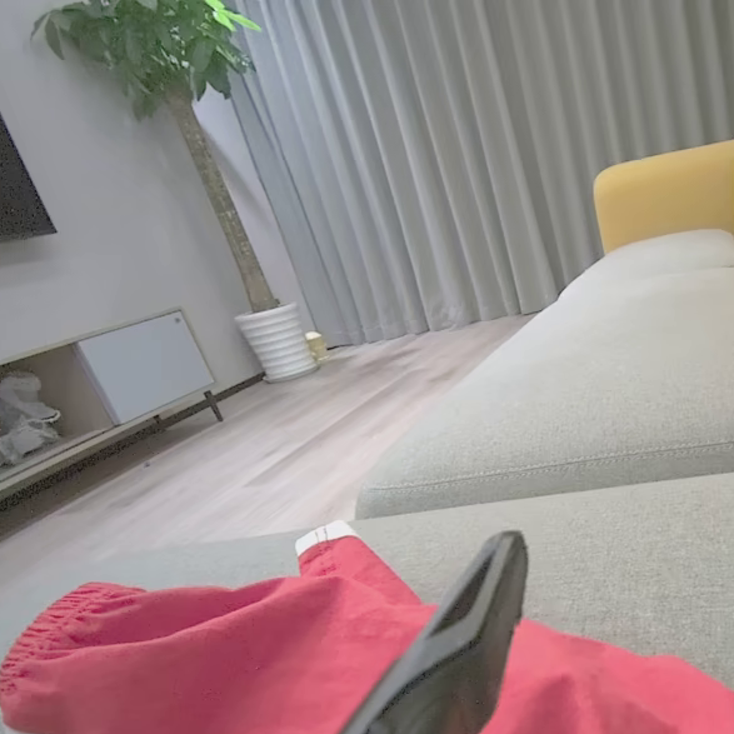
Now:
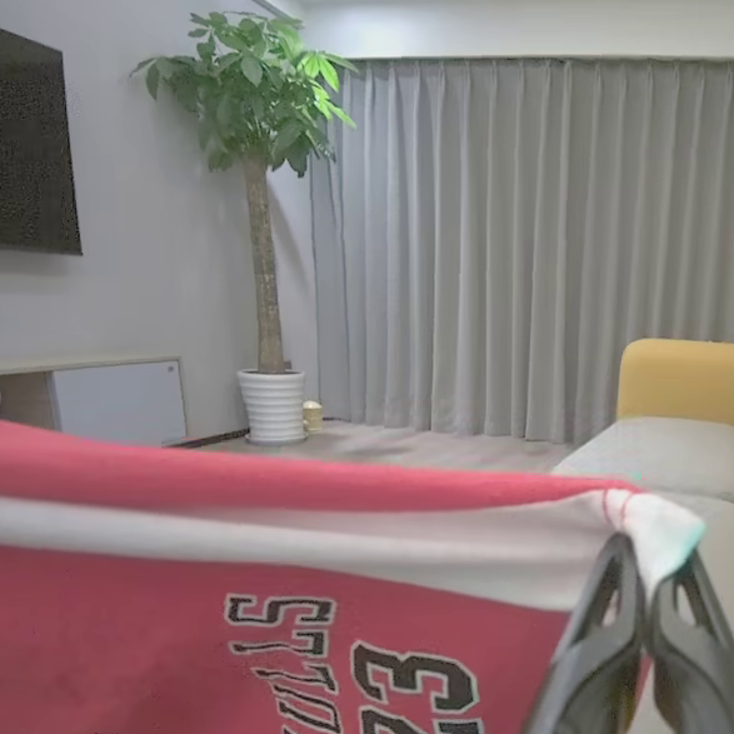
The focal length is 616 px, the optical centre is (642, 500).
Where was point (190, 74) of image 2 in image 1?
[87, 20]
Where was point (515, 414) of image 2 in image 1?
[506, 292]
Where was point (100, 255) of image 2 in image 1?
[70, 231]
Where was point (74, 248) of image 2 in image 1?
[48, 226]
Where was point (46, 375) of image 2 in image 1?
[73, 347]
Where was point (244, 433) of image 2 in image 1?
[261, 376]
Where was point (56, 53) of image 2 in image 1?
out of view
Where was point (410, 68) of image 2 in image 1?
out of view
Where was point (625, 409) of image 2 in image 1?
[610, 246]
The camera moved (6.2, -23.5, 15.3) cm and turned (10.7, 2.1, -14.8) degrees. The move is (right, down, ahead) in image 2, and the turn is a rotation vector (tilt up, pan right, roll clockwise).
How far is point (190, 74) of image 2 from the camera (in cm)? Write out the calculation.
In image 1: (87, 20)
Lens distortion: too large to triangulate
Depth by eye ≈ 256.3 cm
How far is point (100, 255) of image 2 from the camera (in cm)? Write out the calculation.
In image 1: (70, 231)
Lens distortion: too large to triangulate
Depth by eye ≈ 241.4 cm
